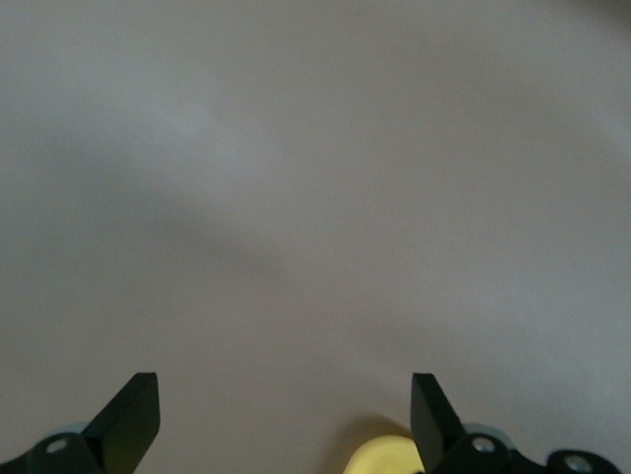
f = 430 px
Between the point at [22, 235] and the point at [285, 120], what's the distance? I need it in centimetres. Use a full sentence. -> As the crow flies, the point at [22, 235] to the point at [285, 120] is 26.3 centimeters.
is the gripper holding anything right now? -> no, the jaws are open with nothing gripped between them, though something is partly hidden near the right one.
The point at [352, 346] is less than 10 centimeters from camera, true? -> no
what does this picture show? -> it shows an open black gripper over a mostly bare grey surface, with part of a rounded yellow object at the bottom edge.
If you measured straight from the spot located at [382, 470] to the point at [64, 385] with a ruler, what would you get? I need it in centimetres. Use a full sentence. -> The actual distance between the spot located at [382, 470] and the point at [64, 385] is close to 29.0 centimeters.
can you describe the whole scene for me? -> a plain greyish surface with soft shadows and faint light patches fills most of the view. two black gripper jaws with silver screws poke in from the bottom corners. a rounded yellow object is partly visible at the bottom edge, next to the right jaw.
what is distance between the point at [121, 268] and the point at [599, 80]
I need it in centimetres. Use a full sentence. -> A string stretched from the point at [121, 268] to the point at [599, 80] would measure 43.0 centimeters.
